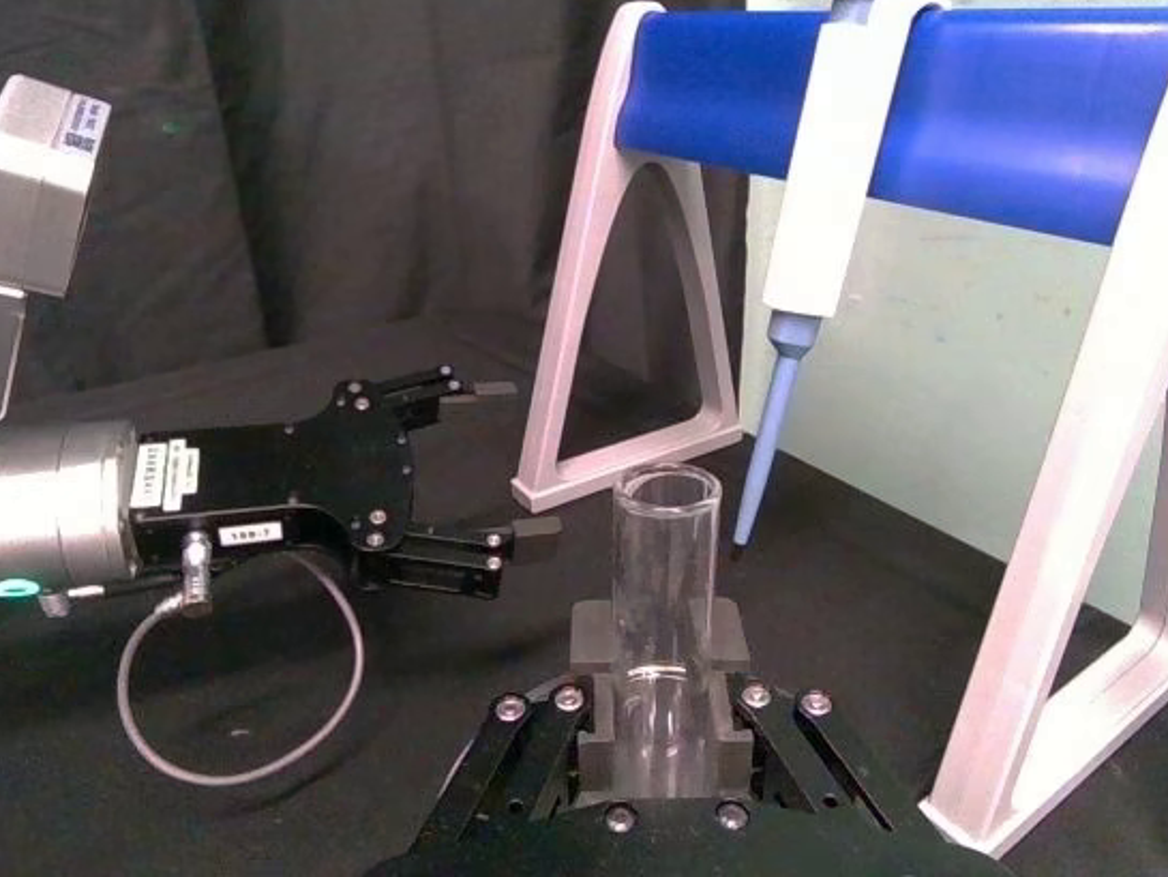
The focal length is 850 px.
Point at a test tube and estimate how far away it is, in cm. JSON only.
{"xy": [656, 554], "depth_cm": 13.9}
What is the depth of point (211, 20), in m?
0.621
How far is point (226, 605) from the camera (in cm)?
41.7
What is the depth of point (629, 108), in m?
0.432
